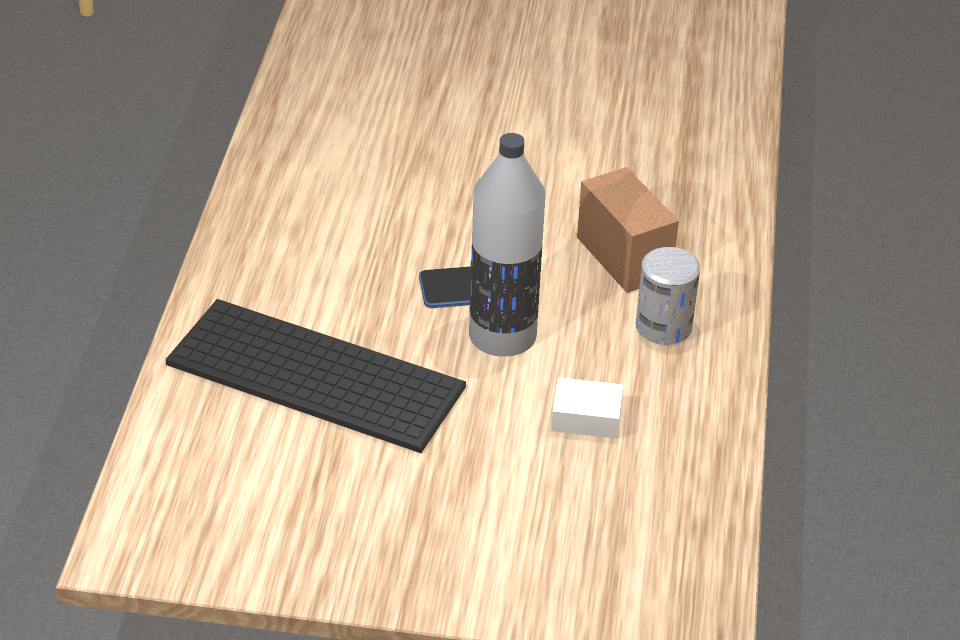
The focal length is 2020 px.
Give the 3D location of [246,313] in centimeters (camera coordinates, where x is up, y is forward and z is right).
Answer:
(0.8, 261.3, -30.2)

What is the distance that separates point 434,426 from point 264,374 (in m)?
0.231

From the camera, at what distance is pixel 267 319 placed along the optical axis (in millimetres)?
2606

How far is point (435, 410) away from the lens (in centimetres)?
248.9

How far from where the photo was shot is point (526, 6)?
320.5 centimetres

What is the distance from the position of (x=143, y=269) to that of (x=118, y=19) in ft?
2.688

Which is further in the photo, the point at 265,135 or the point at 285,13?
the point at 285,13

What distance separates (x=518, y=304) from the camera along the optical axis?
253.6 cm

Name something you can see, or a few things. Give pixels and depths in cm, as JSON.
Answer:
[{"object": "bottle", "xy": [506, 253], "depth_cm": 247.7}, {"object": "keyboard", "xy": [317, 375], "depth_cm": 253.0}]

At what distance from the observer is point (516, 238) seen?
8.079ft

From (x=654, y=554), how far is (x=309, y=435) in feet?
1.477

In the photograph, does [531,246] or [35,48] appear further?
[35,48]

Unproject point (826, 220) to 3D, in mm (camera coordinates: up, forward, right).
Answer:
(187, 3793, 650)

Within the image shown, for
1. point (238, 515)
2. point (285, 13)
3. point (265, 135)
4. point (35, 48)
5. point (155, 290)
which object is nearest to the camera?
point (238, 515)

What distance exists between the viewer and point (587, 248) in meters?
2.755

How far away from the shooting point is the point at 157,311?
139.69 inches

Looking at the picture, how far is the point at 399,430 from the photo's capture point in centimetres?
246.1

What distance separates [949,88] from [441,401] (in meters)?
1.997
